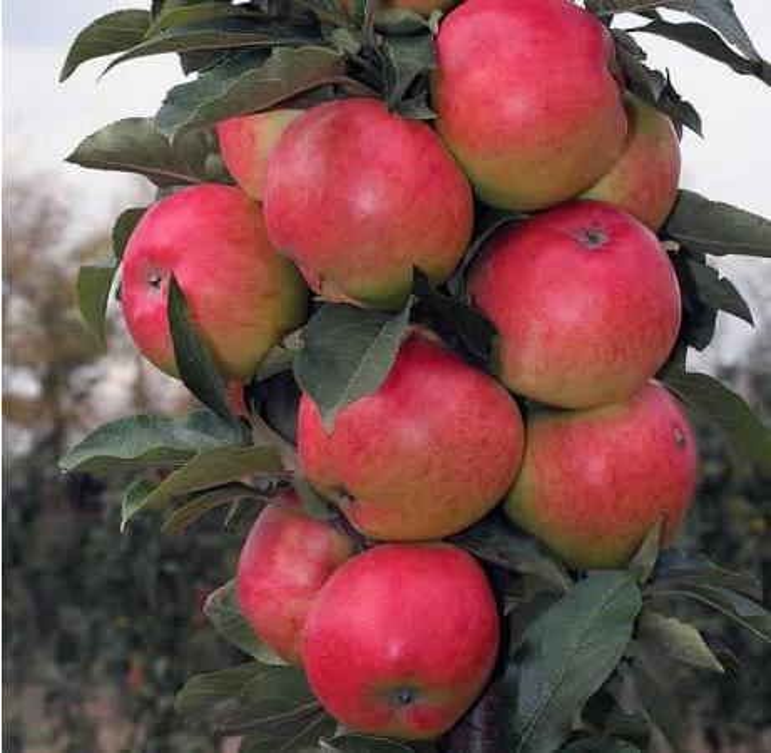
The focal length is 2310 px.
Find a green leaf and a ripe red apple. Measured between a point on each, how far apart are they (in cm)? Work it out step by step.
Green leaf: at (218, 37), depth ≈ 80.6 cm
Ripe red apple: at (417, 447), depth ≈ 80.7 cm
Offset in the image plane ≈ 15.9 cm
Depth offset = 80.7 - 80.6 = 0.1 cm
Distance = √(offset in the image plane² + depth offset²) = √(15.9² + 0.1²) = 15.9 cm
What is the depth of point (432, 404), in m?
0.81
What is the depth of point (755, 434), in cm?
88.1
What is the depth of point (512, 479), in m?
0.83
